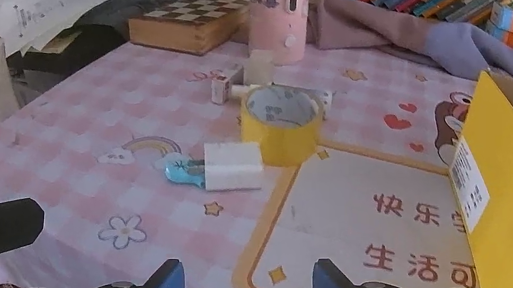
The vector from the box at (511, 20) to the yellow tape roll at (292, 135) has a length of 0.535m.
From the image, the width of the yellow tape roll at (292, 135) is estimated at 0.076m.
